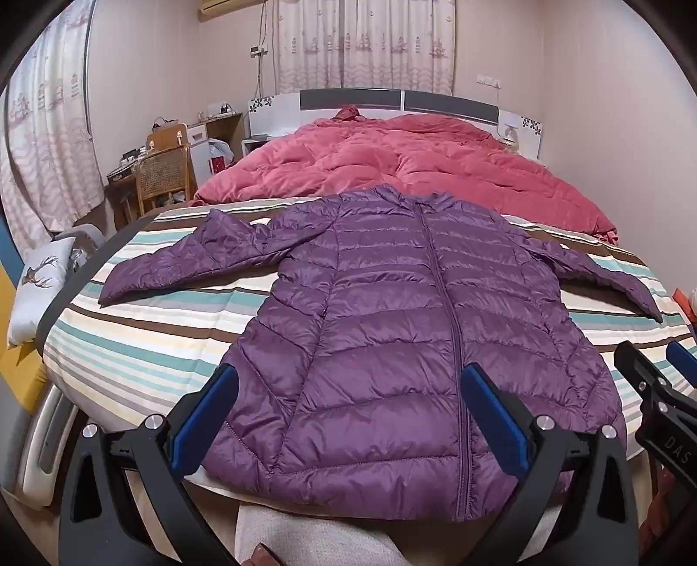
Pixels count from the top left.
- What's the depth to the chair near column 163, row 176? Use m.
= 1.127
- Which of the two, the purple jacket near column 392, row 327 or the heaped pink quilt near column 414, row 160, is further from the camera?
= heaped pink quilt
- So how far away from us is the headboard near column 392, row 100 in this picture? Use m.
= 1.861
- Checking: how far is the spot at pixel column 371, row 193 from my camera right now? Use m.
= 0.552
- Estimate the camera's range to the spot at pixel column 447, row 412. Use m.
= 0.199
